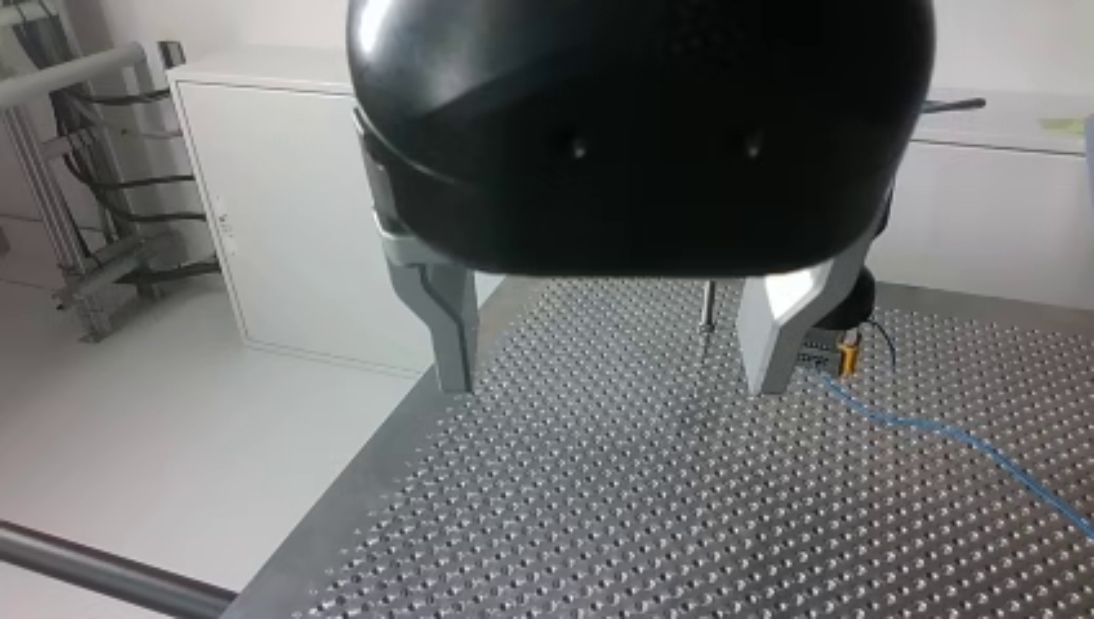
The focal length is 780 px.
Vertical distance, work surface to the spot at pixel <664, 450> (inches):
0.0
